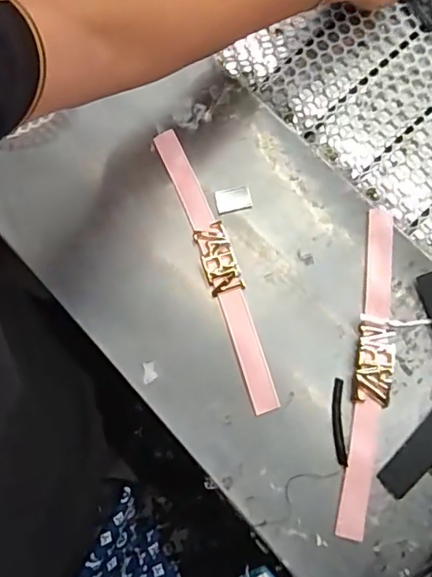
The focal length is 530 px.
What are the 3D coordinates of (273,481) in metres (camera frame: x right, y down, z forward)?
(0.045, 0.146, 0.410)

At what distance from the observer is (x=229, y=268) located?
1.445 feet

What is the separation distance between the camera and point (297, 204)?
1.466 ft

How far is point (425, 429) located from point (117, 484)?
0.885 ft

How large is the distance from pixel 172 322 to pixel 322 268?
0.133 meters

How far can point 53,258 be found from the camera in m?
0.455

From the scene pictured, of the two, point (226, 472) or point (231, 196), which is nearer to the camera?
point (226, 472)

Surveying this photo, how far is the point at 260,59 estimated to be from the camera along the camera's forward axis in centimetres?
50.2

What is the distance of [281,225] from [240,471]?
0.657 ft

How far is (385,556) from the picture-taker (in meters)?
0.395

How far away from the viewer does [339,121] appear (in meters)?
0.488

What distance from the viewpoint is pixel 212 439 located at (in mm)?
419

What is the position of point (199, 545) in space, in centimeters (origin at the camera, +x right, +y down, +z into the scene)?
(-1.4, 25.3, 54.4)

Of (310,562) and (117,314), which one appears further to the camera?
(117,314)

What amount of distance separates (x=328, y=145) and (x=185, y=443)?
292mm

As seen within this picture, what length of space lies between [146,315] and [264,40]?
0.296m

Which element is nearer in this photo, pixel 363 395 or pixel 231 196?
pixel 363 395

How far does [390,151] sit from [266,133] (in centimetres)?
12.0

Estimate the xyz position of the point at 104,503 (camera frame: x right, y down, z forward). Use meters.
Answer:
(-0.096, 0.186, 0.482)

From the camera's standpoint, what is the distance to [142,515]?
0.541 m

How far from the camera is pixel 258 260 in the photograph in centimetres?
44.4
